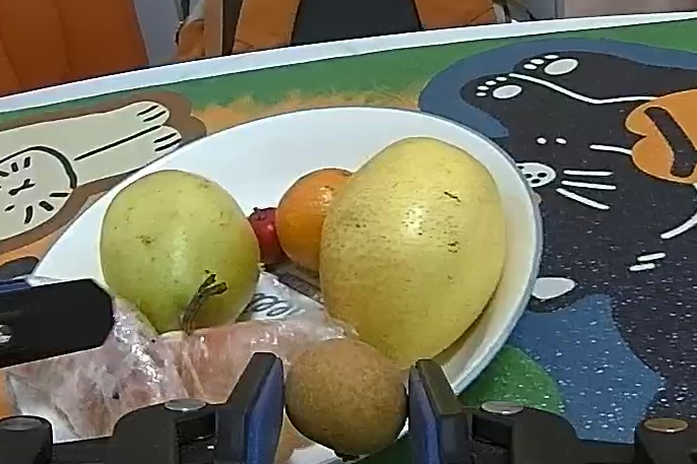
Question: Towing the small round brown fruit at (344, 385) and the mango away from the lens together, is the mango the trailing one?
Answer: no

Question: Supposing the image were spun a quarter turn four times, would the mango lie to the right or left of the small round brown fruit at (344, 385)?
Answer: left

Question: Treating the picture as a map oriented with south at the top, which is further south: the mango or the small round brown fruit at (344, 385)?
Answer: the mango

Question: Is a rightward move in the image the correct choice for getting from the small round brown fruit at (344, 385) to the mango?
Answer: no

